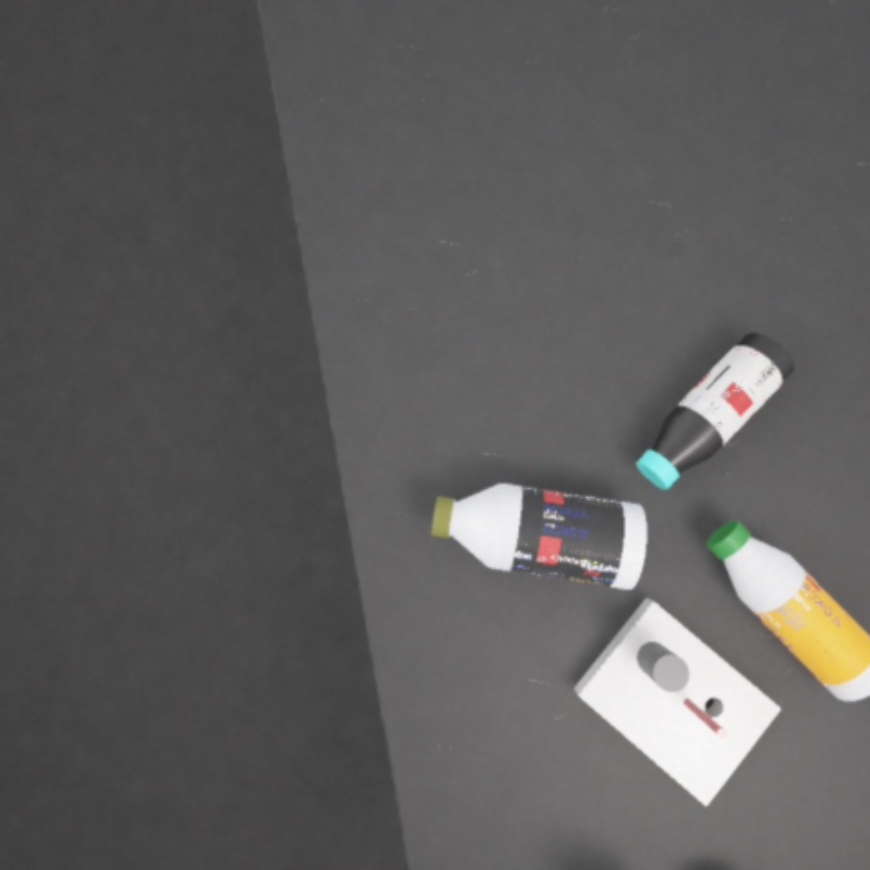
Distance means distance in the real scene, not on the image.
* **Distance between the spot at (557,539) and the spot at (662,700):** 15.6 cm
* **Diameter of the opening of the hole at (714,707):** 1.5 cm
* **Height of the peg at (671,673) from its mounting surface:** 4.2 cm
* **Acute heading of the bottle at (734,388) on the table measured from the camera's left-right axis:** 45 degrees
